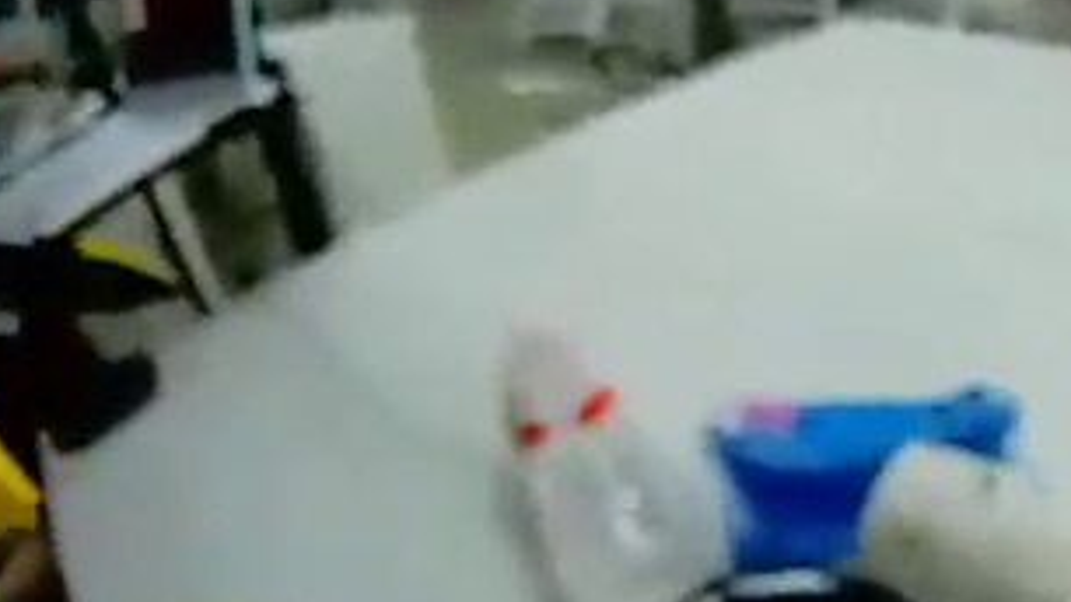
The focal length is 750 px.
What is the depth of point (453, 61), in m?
3.964
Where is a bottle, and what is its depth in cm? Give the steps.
Pixel: (617, 582)
Edges: (525, 514), (670, 462)
Apparent size = √((670 − 525)² + (514 − 462)²) = 154 px
True size ≈ 6.0 cm
Distance = focal length × true size ÷ apparent size = 750 × 6.0 ÷ 154 = 29.2 cm
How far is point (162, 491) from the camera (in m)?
0.376
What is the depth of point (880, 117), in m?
0.665
